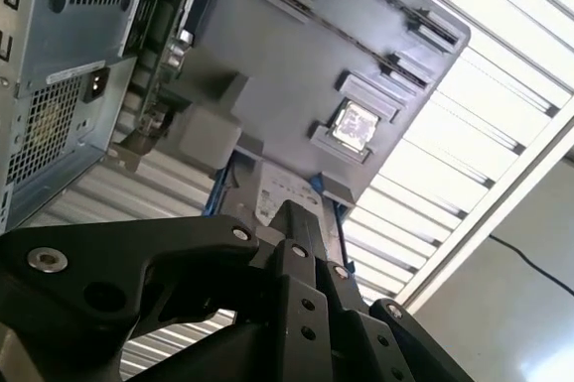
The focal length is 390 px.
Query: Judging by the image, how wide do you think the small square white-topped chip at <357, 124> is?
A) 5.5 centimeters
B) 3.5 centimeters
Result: B) 3.5 centimeters
